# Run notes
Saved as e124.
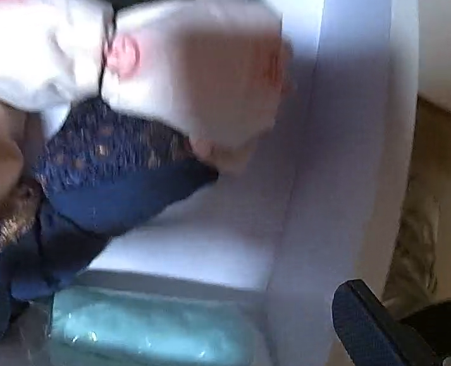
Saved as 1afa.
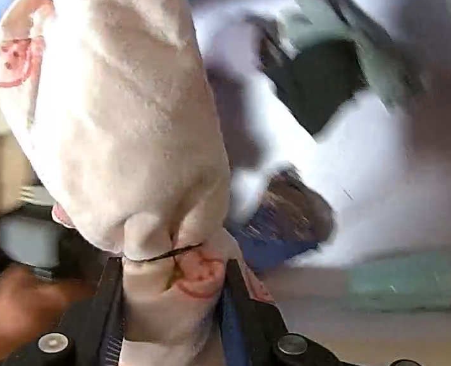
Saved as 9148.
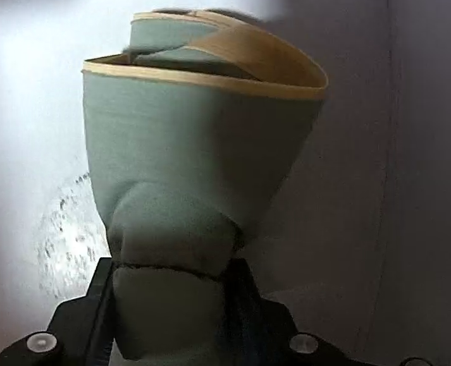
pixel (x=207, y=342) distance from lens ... 9 cm
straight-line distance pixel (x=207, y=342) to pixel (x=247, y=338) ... 2 cm
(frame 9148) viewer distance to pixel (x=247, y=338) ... 8 cm
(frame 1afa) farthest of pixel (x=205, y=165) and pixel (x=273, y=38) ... pixel (x=273, y=38)
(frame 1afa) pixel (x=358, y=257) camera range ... 32 cm
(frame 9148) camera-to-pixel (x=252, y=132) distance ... 9 cm
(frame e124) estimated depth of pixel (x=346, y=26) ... 23 cm
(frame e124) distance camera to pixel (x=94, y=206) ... 19 cm
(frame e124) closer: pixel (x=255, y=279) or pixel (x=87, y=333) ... pixel (x=87, y=333)
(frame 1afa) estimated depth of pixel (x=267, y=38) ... 35 cm
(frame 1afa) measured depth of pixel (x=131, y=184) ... 9 cm
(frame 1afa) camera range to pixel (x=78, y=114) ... 9 cm
